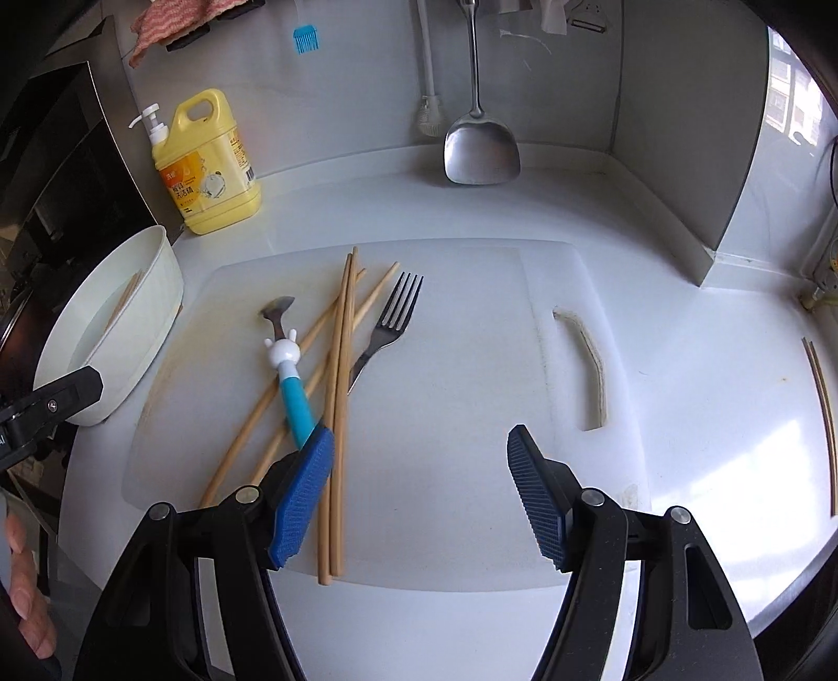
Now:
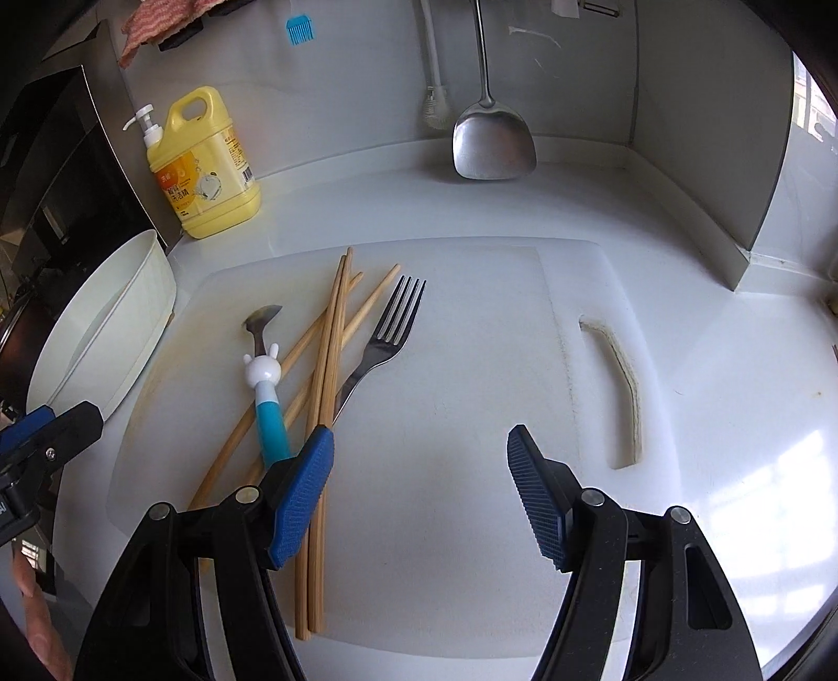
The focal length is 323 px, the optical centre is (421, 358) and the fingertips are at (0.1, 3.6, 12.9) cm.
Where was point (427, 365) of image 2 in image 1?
[425, 347]
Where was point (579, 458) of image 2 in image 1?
[552, 424]
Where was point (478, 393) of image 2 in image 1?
[469, 371]
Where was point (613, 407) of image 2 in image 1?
[582, 383]
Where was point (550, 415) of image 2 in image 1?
[529, 389]
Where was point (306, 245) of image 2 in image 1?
[309, 243]
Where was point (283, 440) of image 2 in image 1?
[305, 408]
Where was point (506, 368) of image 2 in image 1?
[492, 351]
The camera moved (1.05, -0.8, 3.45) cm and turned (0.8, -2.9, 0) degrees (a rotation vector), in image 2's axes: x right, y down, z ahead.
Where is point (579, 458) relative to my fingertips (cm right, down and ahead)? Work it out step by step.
Same point in image 1: (552, 424)
Lens distortion: too large to triangulate
Depth: about 13.7 cm
Right of the camera: about 7.6 cm
Down from the camera: about 4.8 cm
From the fingertips = (right, down, depth) - fingertips = (7.6, 4.8, 13.7) - (0.1, 3.6, 12.9) = (7.5, 1.2, 0.8) cm
Would closing now pinch that exact spot? no
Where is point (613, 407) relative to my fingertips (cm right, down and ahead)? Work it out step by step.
Same point in image 1: (582, 383)
Lens distortion: too large to triangulate
Depth: about 14.9 cm
Right of the camera: about 10.3 cm
Down from the camera: about 2.6 cm
From the fingertips = (right, down, depth) - fingertips = (10.3, 2.6, 14.9) - (0.1, 3.6, 12.9) = (10.2, -1.0, 2.0) cm
Would closing now pinch that exact spot? no
